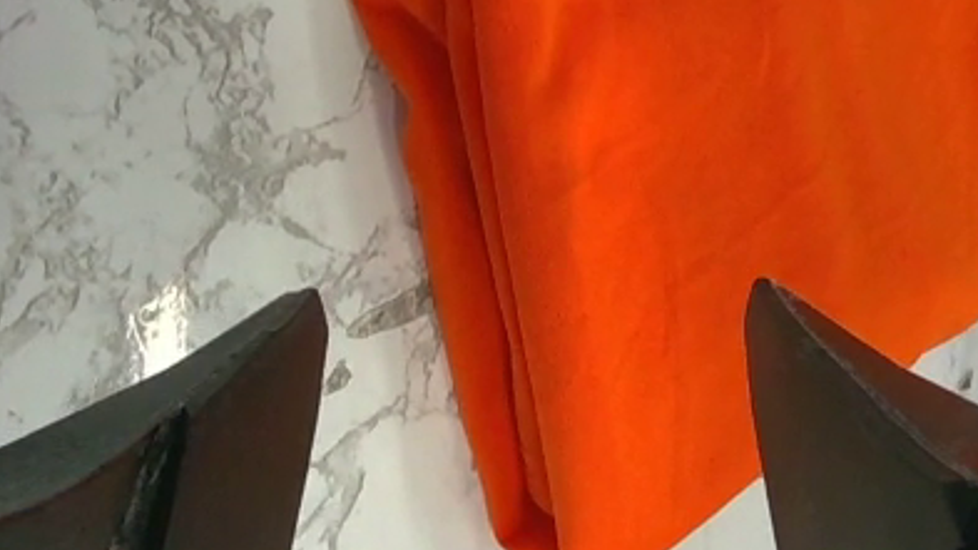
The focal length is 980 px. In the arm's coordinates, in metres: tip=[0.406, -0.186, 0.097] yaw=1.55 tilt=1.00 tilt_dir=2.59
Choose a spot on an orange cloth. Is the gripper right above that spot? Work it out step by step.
Orange cloth: at (690, 21)
Spot straight below the gripper: (299, 258)
Offset right in the picture ≈ 0.090 m
Offset up in the picture ≈ 0.055 m
Picture right, in the arm's axes = (cos(yaw), sin(yaw)) = (cos(1.55), sin(1.55)) = (0.021, 1.000)
Picture up, in the arm's axes = (-sin(yaw), cos(yaw)) = (-1.000, 0.021)
Move = offset right × picture right + offset up × picture up = 0.090 × (0.021, 1.000) + 0.055 × (-1.000, 0.021) = (-0.053, 0.091) m
Target = tip + move = (0.406, -0.186) + (-0.053, 0.091) = (0.353, -0.095) m
Distance to move = √((-0.053)² + 0.091²) = 0.105 m
Lined up (within 0.02 m)? 0.105 ≥ 0.02, so no
